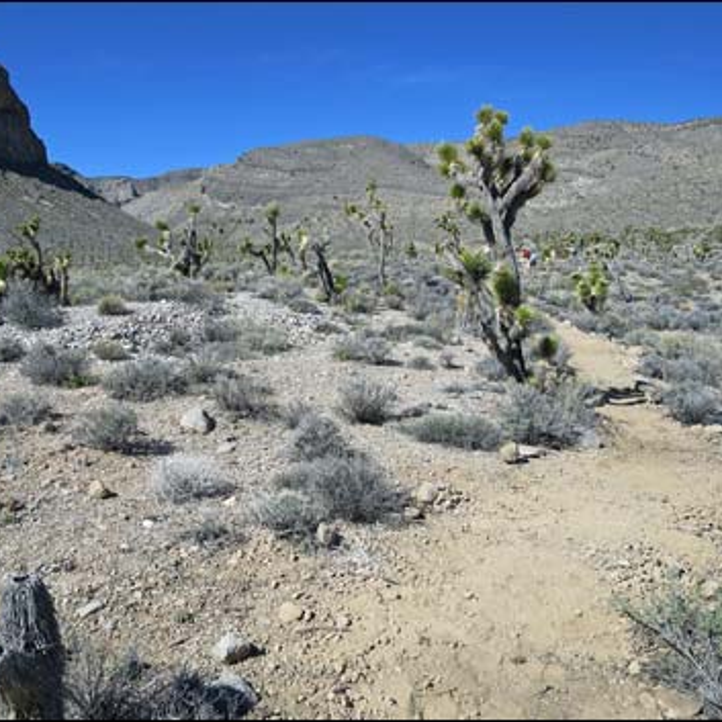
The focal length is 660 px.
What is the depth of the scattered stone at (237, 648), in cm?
379.7
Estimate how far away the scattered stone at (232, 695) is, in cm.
343.8
